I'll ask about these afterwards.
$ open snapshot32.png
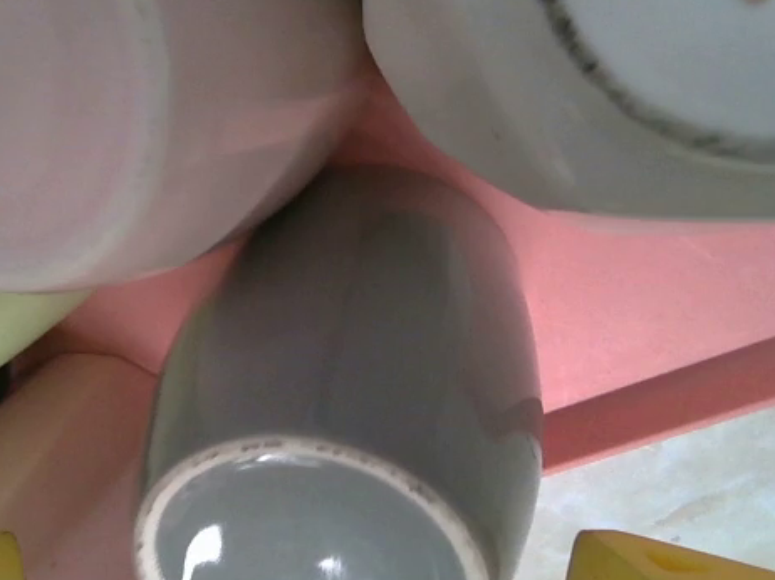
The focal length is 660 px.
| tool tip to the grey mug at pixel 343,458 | 21 mm |
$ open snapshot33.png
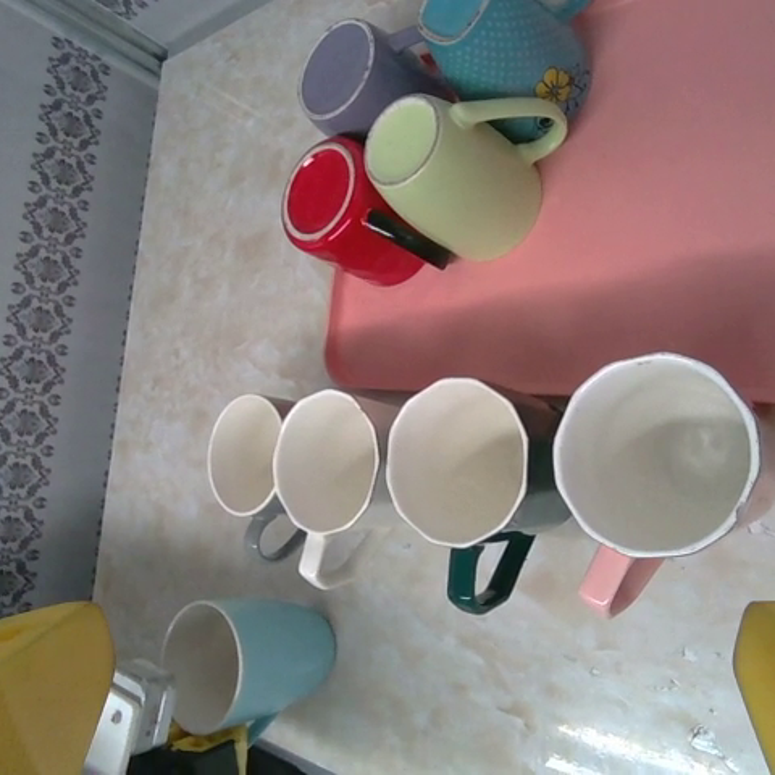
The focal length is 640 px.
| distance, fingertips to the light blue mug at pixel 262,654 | 359 mm |
